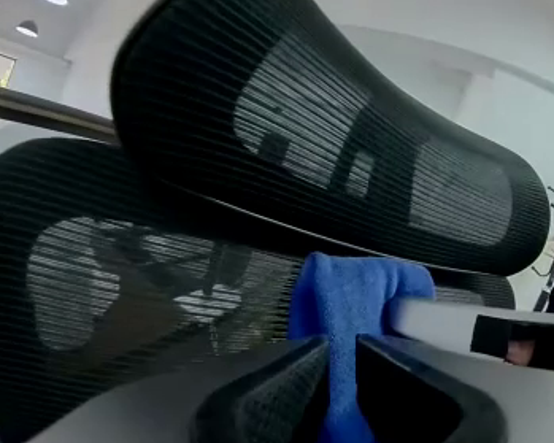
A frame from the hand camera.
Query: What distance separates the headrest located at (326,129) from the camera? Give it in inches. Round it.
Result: It's 5 inches away.
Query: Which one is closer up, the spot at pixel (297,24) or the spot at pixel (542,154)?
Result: The spot at pixel (297,24).
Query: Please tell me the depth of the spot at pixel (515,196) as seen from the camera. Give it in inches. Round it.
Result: That's 6 inches.
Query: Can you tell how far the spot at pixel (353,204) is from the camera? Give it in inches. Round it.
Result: Close to 6 inches.
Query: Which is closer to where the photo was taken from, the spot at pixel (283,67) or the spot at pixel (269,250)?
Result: The spot at pixel (283,67) is closer.
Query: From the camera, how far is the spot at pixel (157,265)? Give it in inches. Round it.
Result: It's about 5 inches away.
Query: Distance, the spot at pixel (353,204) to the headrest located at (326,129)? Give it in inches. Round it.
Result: Looks like 2 inches.
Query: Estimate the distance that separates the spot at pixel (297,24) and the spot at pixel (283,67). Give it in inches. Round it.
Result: Close to 1 inch.
